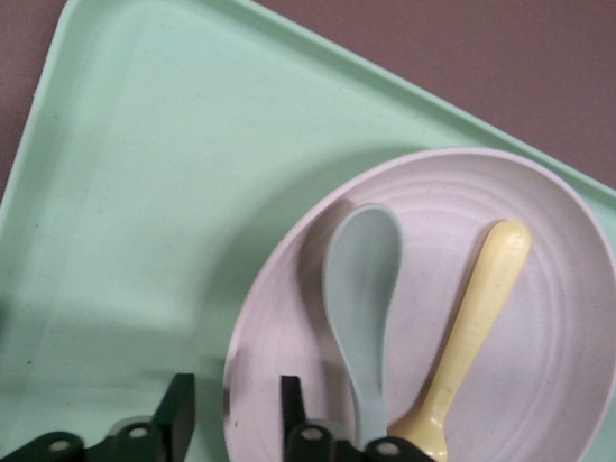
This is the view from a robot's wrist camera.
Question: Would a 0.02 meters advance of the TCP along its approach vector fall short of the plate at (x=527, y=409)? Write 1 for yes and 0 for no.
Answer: 1

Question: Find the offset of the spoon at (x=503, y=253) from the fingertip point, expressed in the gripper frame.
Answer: 0.116 meters to the right, then 0.059 meters up, then 0.032 meters forward

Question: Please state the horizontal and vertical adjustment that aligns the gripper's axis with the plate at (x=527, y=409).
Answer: 0.142 meters to the right, then 0.020 meters down

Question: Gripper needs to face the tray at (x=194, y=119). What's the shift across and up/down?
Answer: 0.016 meters to the left, then 0.113 meters up

